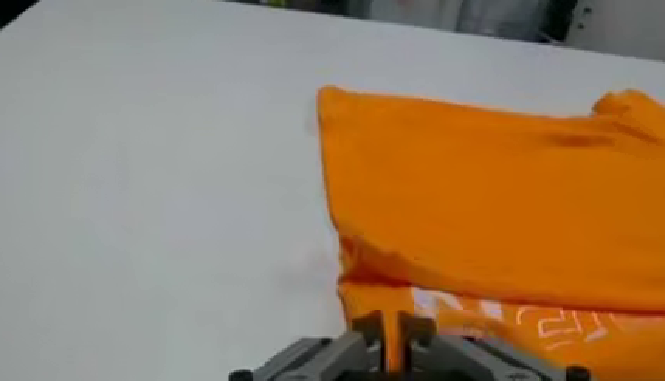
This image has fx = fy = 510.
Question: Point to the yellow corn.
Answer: not visible

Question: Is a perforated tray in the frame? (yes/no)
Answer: no

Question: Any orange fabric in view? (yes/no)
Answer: yes

